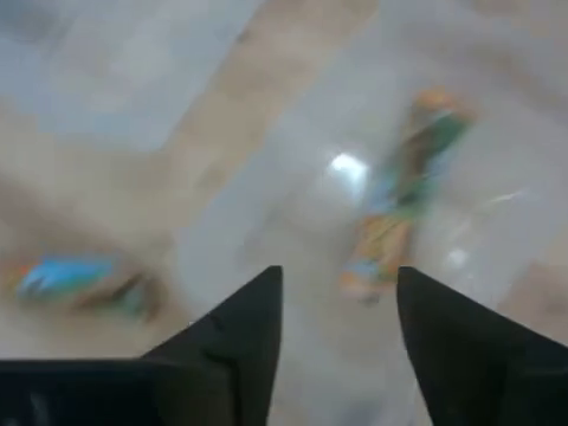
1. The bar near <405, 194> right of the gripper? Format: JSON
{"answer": true}
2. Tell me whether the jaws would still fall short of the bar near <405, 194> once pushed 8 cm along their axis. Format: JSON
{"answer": true}
